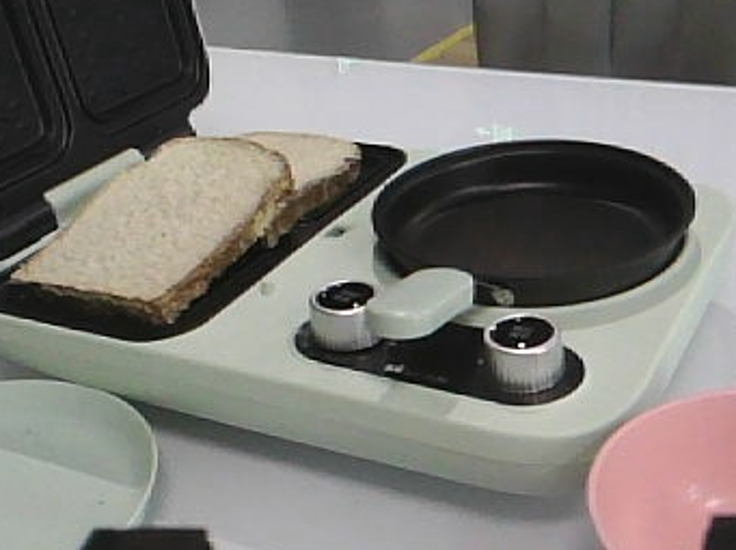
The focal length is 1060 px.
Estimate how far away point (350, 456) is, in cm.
49.5
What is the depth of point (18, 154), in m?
0.587
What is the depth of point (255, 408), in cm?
46.8
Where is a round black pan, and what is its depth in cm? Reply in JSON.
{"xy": [555, 221], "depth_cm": 57.3}
